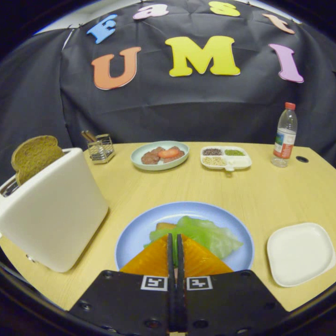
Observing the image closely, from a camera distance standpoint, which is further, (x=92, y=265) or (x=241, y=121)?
(x=241, y=121)

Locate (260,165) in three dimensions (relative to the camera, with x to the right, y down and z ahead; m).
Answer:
(0.296, -0.009, 0.418)

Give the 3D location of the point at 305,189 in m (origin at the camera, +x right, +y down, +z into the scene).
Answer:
(0.374, 0.066, 0.276)

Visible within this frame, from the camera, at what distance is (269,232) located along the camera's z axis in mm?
201

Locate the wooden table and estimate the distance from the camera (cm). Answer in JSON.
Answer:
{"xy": [260, 186], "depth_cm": 32.9}

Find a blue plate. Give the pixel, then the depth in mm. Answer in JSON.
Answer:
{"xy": [132, 242], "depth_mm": 209}

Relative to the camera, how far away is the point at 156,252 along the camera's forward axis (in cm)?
10.2

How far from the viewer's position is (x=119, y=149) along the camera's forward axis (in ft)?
2.23

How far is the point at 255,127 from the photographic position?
2.157 feet

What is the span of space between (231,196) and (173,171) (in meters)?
0.19

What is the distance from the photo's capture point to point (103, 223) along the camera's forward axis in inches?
10.71

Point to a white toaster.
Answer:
[50, 212]

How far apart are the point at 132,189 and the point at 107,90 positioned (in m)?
0.69

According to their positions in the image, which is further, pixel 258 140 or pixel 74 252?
pixel 258 140

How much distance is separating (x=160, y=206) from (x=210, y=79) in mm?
697

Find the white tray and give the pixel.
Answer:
(300, 254)

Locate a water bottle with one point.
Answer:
(284, 137)

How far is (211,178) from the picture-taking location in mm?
394

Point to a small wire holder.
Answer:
(99,147)

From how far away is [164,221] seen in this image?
0.841 feet

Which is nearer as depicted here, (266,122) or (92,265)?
(92,265)

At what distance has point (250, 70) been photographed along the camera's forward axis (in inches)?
19.87

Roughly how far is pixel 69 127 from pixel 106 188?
0.77 meters
